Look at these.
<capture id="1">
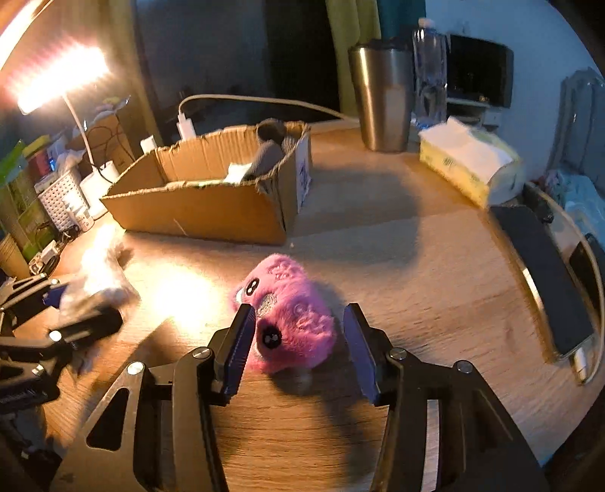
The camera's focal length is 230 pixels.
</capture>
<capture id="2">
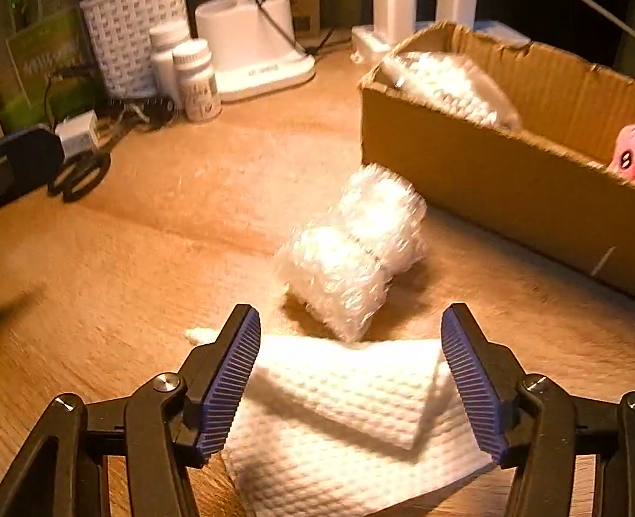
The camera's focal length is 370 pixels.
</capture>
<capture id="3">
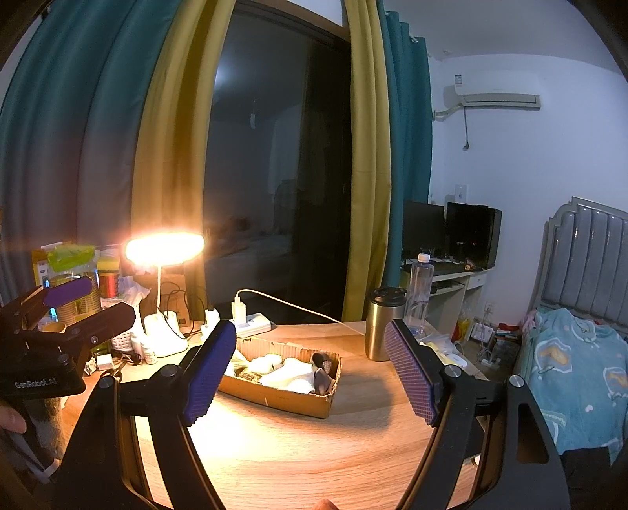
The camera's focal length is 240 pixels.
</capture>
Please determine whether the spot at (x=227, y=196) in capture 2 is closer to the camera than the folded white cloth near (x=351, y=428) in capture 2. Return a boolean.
false
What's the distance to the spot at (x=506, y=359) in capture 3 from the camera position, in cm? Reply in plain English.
129.5 cm from the camera.
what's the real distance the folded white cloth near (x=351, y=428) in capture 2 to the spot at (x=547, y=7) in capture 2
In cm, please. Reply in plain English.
approx 87.6 cm
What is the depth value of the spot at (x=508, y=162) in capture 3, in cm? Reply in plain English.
Estimated at 135.0 cm.
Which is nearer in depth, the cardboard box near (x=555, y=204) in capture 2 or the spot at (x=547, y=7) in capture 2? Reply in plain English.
That would be the cardboard box near (x=555, y=204) in capture 2.
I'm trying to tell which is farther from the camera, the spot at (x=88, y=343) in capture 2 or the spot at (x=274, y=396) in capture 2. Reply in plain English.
That would be the spot at (x=88, y=343) in capture 2.
